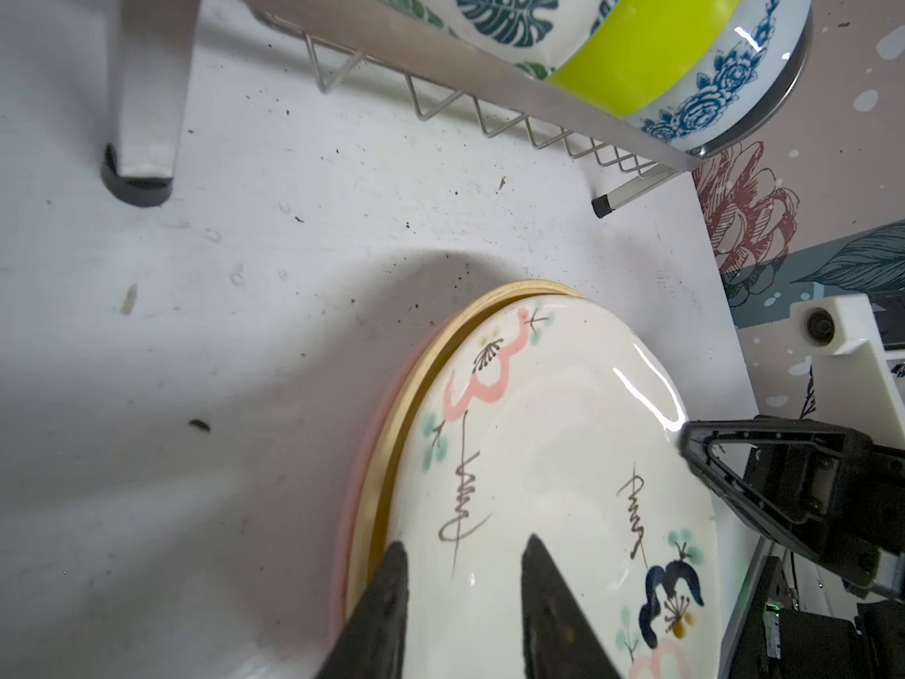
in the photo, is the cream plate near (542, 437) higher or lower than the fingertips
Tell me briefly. The cream plate near (542, 437) is higher in the photo.
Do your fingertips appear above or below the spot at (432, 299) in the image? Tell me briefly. The fingertips appear below the spot at (432, 299) in the image.
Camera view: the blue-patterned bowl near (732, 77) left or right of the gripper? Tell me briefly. The answer is right.
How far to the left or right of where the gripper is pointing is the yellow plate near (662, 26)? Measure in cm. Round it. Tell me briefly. I'd say 7 centimetres to the right.
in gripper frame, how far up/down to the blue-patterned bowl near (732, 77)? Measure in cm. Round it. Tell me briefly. Shift 10 centimetres up.
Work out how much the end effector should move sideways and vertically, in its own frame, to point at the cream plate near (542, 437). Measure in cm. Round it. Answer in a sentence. Move the gripper 4 centimetres to the right and 3 centimetres down.
